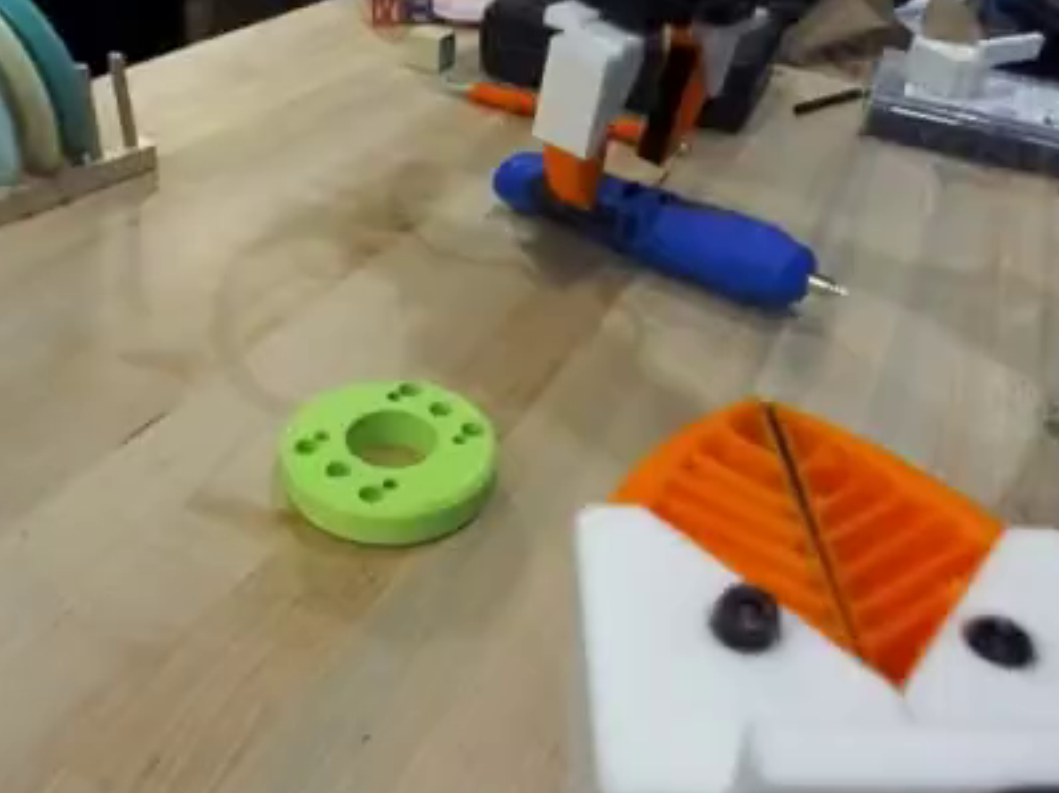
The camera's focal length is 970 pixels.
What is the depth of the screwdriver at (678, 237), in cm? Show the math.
Actual size ≈ 22.3 cm
Edges: (497, 177), (845, 293)
Apparent size = sqrt((845 - 497)^2 + (293 - 177)^2) = 367 px
Distance from the camera = focal length * actual size / apparent size = 970 * 22.3 / 367 = 58.9 cm
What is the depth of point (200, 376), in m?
0.454
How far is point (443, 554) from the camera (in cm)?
37.8
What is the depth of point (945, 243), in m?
0.656
